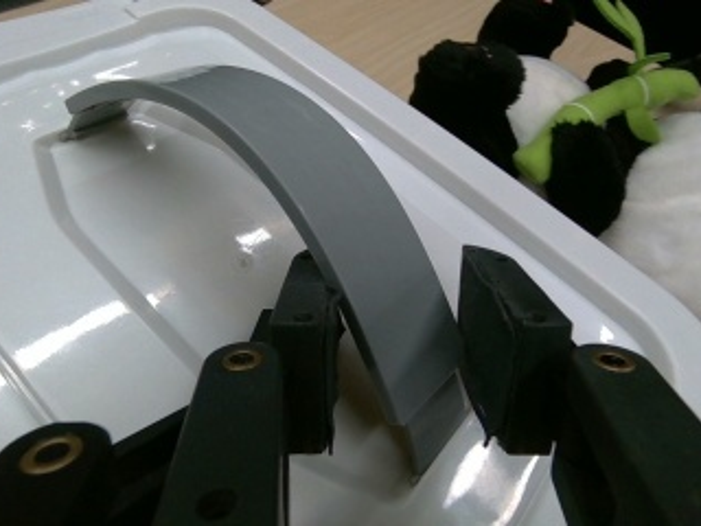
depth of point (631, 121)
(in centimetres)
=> Roughly 23.2 cm.
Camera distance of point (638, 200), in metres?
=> Roughly 0.221 m.
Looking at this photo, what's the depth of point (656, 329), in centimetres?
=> Roughly 17.3 cm.
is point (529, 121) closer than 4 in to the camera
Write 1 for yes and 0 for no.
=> 0
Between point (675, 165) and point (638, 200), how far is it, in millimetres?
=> Roughly 22 mm.
